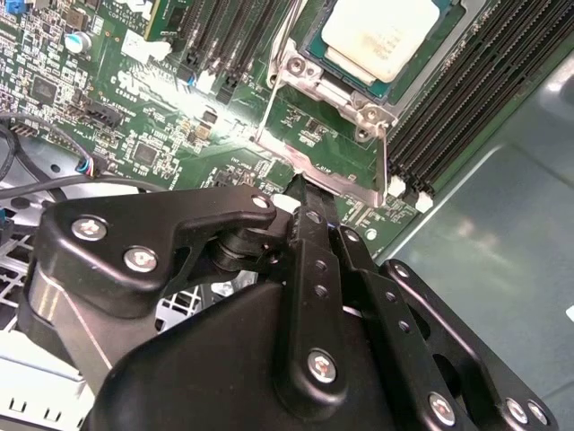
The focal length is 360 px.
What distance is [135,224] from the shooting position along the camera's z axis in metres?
0.078

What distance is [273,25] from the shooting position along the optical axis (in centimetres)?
16.7

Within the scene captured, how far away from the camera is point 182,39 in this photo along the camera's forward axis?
0.166m

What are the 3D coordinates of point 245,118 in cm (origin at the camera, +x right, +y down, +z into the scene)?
(-2.2, -5.1, 19.3)

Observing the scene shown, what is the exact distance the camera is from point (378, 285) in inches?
3.83

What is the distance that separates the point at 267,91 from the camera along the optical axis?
0.185 m

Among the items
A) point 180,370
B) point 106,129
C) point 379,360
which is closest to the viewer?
point 180,370

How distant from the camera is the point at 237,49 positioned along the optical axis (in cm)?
17.2

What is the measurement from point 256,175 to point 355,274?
12.1cm

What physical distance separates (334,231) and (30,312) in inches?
3.78

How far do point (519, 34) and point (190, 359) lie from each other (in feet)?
0.660

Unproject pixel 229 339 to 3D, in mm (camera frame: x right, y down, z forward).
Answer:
(-10, 23, 66)

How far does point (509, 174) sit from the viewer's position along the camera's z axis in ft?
0.582

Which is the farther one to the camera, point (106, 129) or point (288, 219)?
point (106, 129)

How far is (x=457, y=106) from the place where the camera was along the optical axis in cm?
18.7

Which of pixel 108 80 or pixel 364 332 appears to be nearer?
pixel 364 332

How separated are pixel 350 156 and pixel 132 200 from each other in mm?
145

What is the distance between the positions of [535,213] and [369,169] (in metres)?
0.085

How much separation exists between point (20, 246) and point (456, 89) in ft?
0.869

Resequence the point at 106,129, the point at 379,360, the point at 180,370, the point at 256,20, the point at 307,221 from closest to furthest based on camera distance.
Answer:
the point at 180,370, the point at 379,360, the point at 307,221, the point at 256,20, the point at 106,129

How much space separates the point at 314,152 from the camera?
203mm

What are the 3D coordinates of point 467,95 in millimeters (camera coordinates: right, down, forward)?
(95, -62, 184)

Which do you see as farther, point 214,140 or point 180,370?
point 214,140
